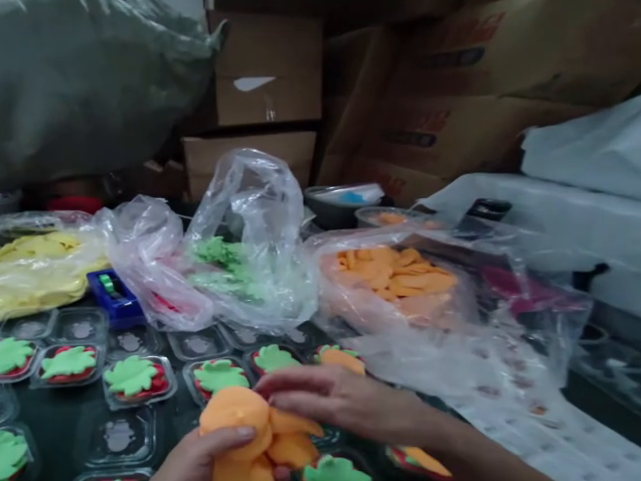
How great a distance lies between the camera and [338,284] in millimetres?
630

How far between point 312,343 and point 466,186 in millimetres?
757

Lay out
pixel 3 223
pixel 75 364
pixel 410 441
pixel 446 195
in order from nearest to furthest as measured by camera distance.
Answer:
pixel 410 441 → pixel 75 364 → pixel 3 223 → pixel 446 195

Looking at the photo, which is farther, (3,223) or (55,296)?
(3,223)

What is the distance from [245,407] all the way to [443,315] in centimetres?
50.7

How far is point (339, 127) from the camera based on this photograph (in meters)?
1.441

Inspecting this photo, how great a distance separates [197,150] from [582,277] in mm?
1118

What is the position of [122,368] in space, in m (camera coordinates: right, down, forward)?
(-0.243, 0.218, 0.337)

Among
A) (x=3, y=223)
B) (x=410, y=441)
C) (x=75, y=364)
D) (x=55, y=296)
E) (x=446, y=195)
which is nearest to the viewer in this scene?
(x=410, y=441)

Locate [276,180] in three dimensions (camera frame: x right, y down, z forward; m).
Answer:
(-0.077, -0.140, 0.597)

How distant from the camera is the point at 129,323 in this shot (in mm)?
437

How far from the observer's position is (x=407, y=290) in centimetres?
72.7

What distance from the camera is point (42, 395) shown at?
27.6cm

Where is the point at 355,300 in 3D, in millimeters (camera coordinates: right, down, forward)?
(55, 134, 581)

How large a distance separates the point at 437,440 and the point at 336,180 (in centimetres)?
132.8

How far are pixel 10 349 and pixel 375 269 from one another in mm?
682

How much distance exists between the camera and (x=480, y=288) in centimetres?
78.7

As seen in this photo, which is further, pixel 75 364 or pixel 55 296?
pixel 55 296

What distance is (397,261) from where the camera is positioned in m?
0.862

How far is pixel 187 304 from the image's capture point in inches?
17.71

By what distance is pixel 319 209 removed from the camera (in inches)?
44.71

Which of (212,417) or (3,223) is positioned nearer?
(212,417)

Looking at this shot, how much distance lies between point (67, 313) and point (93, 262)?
0.140m
